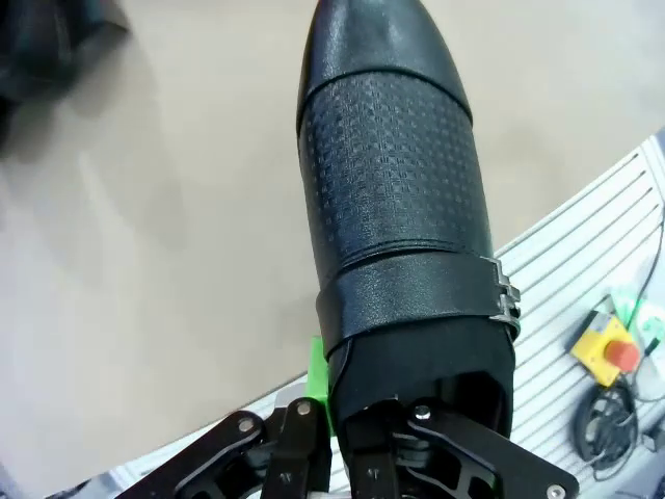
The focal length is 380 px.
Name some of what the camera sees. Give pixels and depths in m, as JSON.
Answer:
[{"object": "shoes", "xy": [390, 177], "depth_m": 0.117}]

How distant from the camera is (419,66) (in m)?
0.13

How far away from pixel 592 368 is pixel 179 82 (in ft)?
1.92

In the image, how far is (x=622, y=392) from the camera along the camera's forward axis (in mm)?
444

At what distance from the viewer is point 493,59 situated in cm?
30.1

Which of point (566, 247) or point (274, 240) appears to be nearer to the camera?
point (274, 240)

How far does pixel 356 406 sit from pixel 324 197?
6.8 centimetres

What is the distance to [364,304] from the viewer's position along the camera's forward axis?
0.11m

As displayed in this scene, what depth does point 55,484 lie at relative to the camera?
1.082 feet

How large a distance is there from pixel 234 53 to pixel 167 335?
262 mm

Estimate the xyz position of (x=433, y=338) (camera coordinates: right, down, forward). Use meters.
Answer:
(0.027, 0.022, 0.100)

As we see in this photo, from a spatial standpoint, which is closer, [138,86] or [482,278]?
[482,278]

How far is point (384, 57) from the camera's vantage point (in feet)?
0.41

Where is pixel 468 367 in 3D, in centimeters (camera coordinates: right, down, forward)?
(3.7, 3.1, 9.8)

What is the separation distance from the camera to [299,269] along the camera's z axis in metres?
0.32

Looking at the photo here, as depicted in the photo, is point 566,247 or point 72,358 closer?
point 72,358

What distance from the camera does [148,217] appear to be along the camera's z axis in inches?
12.19

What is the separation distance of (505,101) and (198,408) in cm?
40.6
